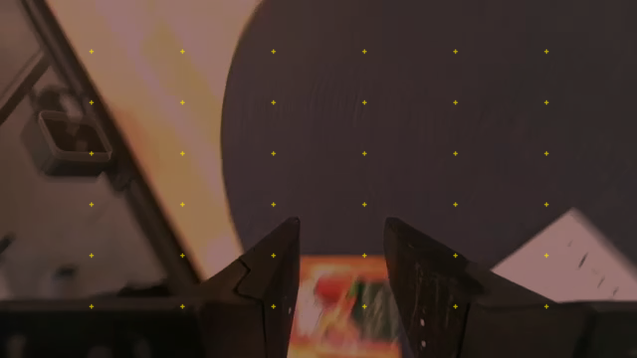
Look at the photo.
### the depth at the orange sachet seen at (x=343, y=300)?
Approximately 21.4 cm

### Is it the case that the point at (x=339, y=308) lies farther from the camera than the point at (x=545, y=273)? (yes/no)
Yes

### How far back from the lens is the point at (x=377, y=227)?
Approximately 20.8 cm

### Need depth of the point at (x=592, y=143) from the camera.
Approximately 17.1 cm

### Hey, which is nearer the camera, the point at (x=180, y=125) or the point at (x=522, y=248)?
The point at (x=522, y=248)

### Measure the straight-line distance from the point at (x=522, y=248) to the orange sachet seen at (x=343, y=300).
Approximately 11.2 cm

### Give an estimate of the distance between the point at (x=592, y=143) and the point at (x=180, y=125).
Approximately 27.9 cm

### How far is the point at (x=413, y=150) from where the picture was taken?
Approximately 20.2 cm

